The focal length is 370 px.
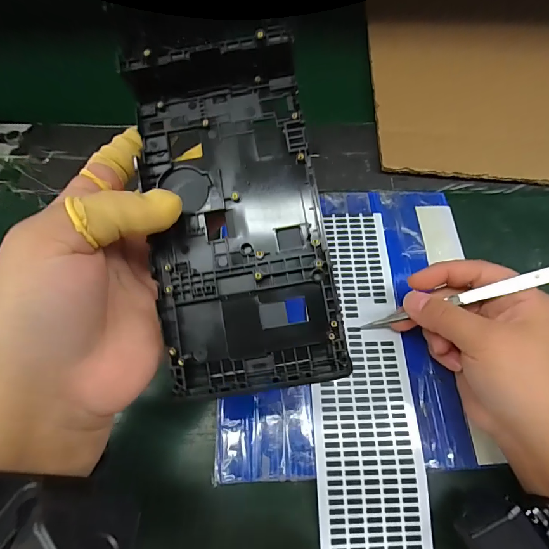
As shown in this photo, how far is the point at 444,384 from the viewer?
0.25 metres

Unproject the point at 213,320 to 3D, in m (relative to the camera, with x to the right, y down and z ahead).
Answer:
(-0.026, 0.020, 0.157)

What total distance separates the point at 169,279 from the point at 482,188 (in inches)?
11.85

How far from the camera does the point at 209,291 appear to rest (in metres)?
0.16

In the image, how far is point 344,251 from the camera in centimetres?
28.2

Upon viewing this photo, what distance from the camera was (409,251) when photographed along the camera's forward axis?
0.29m

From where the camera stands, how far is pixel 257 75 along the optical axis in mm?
169

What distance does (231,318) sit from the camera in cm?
15.7

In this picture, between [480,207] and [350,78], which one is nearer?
[480,207]

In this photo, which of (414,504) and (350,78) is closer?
(414,504)

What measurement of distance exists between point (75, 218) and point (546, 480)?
251 mm

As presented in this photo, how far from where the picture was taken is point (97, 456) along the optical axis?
0.506 feet

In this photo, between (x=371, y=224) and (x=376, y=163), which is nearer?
(x=371, y=224)

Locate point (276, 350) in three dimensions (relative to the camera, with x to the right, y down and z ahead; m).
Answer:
(0.001, 0.032, 0.155)

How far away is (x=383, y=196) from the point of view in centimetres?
30.9

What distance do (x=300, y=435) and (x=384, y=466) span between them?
0.174 feet

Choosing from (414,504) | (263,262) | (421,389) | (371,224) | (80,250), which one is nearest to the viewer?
(80,250)

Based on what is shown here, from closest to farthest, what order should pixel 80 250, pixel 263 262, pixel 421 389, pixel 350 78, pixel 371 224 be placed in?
1. pixel 80 250
2. pixel 263 262
3. pixel 421 389
4. pixel 371 224
5. pixel 350 78

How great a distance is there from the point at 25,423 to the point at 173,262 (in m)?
0.08

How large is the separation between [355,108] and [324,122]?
3.9 centimetres

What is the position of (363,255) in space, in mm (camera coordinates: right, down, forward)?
(69, -15, 281)

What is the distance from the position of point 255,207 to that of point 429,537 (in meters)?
0.21

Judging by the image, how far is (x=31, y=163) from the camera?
1.099 feet
